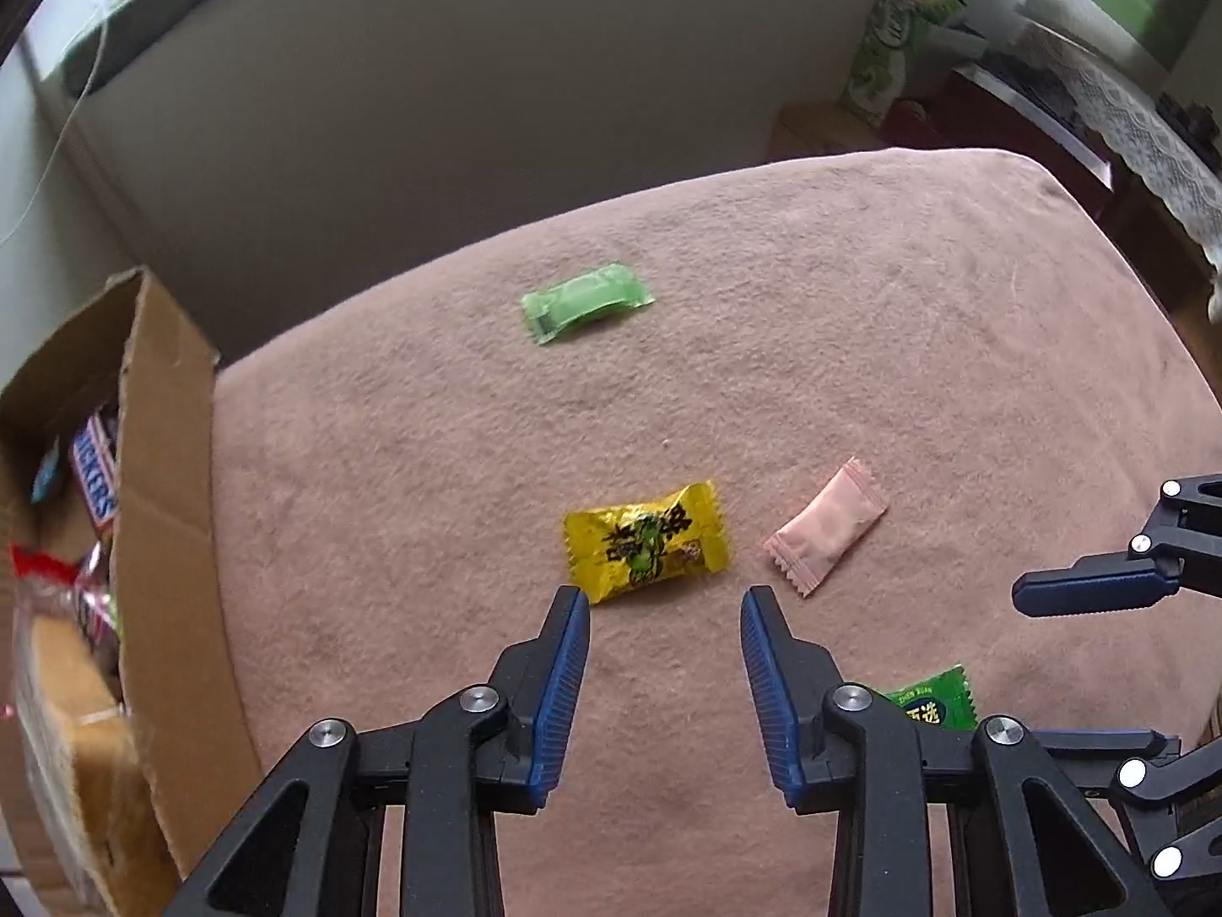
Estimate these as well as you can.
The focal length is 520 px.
how long is the thing, the yellow sweet located at (646, 541)
Report lengths in mm. 49mm.
Looking at this photo, is the pink cloth-covered table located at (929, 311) or the pink sweet located at (828, 527) farther from where the picture was taken? The pink cloth-covered table.
Would the yellow sweet located at (646, 541) make it through a 40mm-wide passage? Return a boolean. True
